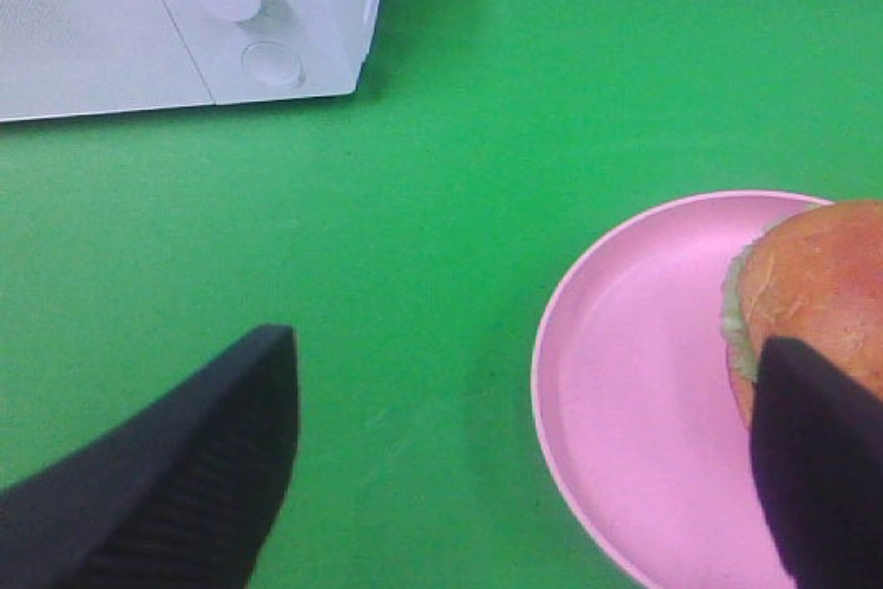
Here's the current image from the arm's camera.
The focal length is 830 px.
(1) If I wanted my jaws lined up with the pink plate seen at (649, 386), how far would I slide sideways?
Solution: right by 2.3in
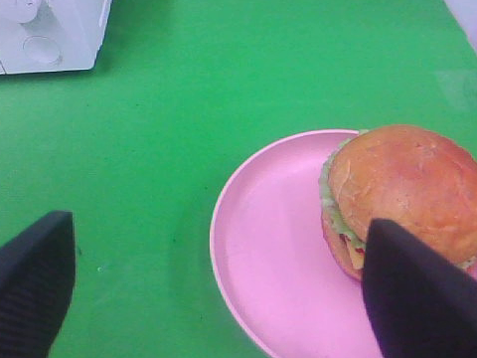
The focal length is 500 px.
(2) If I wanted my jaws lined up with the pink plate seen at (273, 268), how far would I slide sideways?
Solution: right by 1.7in
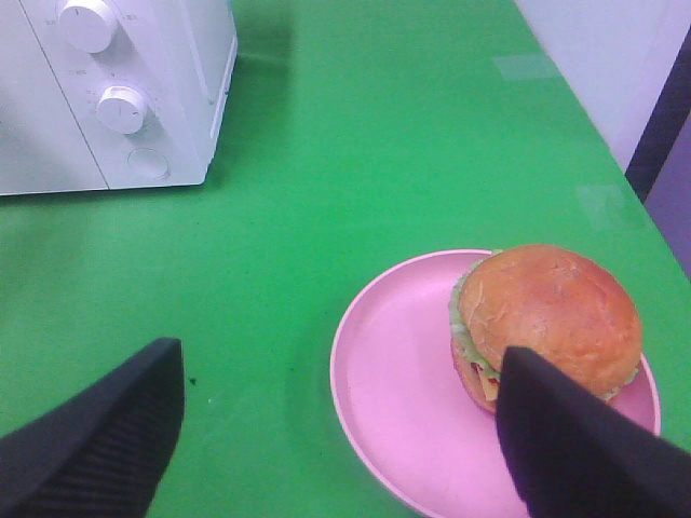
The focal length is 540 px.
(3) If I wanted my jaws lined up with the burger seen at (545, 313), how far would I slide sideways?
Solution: right by 4.7in
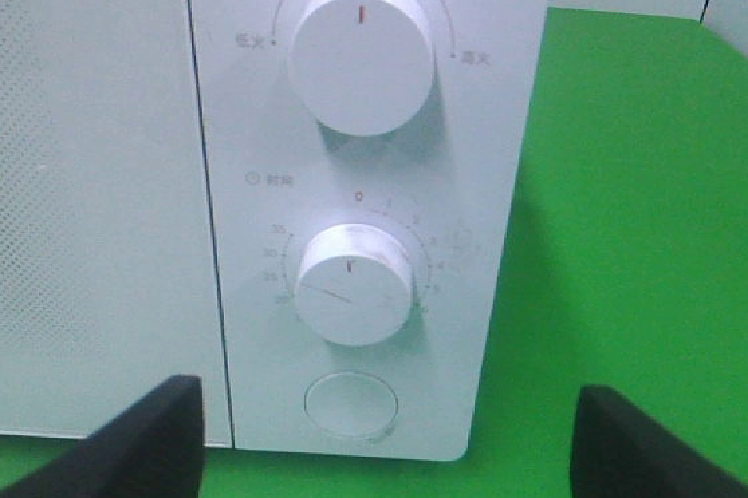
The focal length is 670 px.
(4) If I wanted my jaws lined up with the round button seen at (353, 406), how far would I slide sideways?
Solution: left by 0.5in
